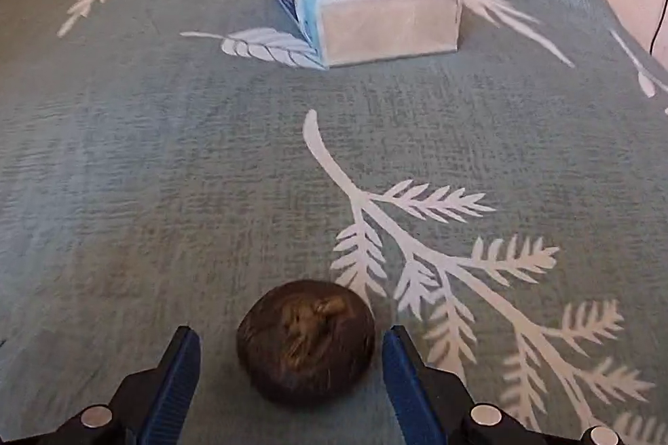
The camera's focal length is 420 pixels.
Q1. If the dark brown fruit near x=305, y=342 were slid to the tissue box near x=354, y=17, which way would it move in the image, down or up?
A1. up

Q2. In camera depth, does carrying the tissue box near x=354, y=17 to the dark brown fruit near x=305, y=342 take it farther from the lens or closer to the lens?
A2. closer

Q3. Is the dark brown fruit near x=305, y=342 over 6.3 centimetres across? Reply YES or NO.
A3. NO

